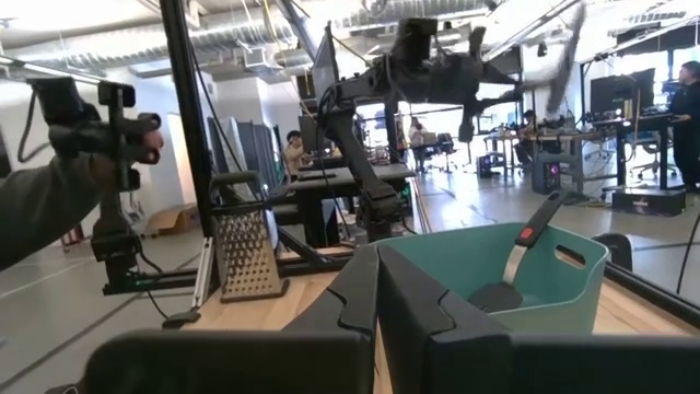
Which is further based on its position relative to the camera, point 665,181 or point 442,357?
point 665,181

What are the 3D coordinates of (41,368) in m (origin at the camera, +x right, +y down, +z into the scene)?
(-1.830, 1.009, 2.106)

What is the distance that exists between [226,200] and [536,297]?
568mm

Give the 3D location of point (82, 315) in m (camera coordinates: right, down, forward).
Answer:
(-2.086, 0.918, 2.772)

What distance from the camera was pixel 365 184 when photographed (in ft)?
2.51

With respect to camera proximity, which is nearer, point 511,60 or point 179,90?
point 179,90

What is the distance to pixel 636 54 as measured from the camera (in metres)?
4.43

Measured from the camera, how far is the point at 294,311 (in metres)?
0.61

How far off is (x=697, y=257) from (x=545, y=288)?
2.76m

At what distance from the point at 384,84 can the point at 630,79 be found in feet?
13.23

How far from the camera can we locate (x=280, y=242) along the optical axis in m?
0.81

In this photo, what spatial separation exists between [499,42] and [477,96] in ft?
15.56

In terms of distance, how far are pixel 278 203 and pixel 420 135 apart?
12.020 ft

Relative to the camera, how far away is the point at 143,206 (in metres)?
4.72

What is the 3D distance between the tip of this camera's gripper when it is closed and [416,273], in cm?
2.6

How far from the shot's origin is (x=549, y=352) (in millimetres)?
34

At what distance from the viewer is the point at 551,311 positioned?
1.242 ft

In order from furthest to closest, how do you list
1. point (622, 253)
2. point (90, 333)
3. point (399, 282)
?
point (90, 333), point (622, 253), point (399, 282)

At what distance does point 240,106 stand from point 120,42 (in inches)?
63.59

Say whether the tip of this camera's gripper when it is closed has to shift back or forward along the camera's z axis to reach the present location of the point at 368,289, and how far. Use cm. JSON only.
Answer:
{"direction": "back", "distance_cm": 3.5}

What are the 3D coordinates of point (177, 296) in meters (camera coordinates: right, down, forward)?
(-0.394, 0.225, 0.821)

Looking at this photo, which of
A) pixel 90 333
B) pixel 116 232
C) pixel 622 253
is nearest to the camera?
pixel 622 253

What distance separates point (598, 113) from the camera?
3.70 m

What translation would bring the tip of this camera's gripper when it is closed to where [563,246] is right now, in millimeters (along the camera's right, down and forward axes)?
(285, 46, 372)

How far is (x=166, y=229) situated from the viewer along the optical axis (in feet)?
15.10

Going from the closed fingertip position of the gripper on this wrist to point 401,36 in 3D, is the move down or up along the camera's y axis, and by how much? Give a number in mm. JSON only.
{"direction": "up", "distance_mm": 275}
